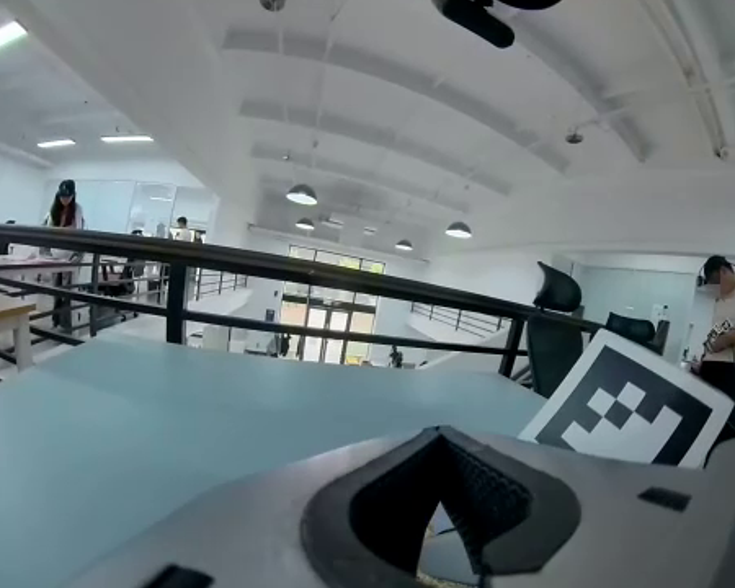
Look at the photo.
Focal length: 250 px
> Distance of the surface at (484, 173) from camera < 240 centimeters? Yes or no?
No
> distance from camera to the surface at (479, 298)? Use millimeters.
989 millimeters
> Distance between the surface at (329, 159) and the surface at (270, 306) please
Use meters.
4.626 meters
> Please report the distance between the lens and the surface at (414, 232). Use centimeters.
734.9 centimeters
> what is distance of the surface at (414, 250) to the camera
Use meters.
7.641 meters
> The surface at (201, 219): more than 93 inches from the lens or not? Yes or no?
Yes
